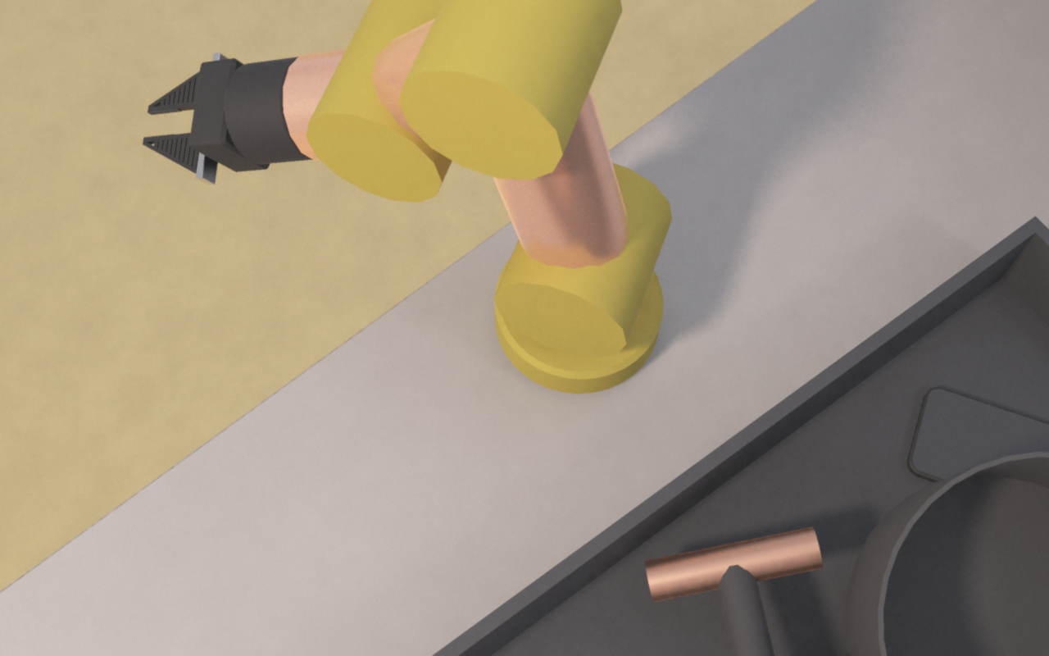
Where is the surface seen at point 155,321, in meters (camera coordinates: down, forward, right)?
(-0.008, 1.845, -0.506)

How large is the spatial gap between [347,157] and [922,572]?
18.03 inches

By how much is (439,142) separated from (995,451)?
0.47 metres

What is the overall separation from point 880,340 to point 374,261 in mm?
1078

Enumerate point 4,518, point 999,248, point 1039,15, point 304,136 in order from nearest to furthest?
point 304,136 → point 999,248 → point 1039,15 → point 4,518

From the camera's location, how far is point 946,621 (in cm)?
86.3

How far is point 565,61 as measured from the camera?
70.1cm

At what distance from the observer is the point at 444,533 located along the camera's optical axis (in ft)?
3.06

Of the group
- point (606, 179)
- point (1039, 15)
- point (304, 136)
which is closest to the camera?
point (606, 179)

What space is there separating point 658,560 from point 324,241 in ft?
3.71

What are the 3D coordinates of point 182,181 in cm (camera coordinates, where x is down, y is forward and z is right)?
(-21.1, 193.9, -49.3)

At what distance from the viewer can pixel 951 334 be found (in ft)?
3.28

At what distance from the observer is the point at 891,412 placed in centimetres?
97.1

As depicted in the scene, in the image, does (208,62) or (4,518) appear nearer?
(208,62)

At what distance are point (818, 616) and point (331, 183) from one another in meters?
1.21

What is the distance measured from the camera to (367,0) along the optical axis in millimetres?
2081

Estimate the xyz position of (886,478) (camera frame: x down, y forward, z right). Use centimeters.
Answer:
(10.6, 95.0, 25.5)

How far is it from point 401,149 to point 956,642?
471 mm

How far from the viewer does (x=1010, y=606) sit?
33.99 inches

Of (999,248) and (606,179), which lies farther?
(999,248)

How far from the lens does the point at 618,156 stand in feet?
3.49

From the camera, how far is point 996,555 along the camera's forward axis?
870 millimetres
